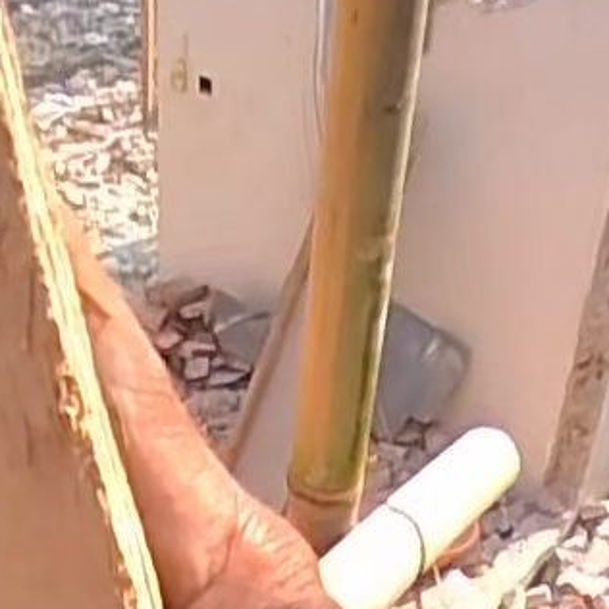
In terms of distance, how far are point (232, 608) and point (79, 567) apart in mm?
27

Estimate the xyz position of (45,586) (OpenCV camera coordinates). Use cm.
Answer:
(-4.4, 4.8, 19.1)

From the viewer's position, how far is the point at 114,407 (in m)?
0.19

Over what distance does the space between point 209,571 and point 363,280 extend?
1.810 ft

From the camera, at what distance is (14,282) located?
0.606ft

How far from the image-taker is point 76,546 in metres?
0.19

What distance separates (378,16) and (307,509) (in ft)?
1.25

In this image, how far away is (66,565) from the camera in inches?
7.43

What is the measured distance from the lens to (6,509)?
0.634ft

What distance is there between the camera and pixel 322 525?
2.773 feet

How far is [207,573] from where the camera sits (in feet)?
0.63

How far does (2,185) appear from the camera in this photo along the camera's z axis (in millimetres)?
185

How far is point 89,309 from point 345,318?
0.57 m

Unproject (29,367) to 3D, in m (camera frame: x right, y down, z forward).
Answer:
(-0.045, 0.010, 0.186)

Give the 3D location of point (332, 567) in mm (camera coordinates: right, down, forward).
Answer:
(21, 198, 834)

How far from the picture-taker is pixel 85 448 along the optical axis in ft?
0.60
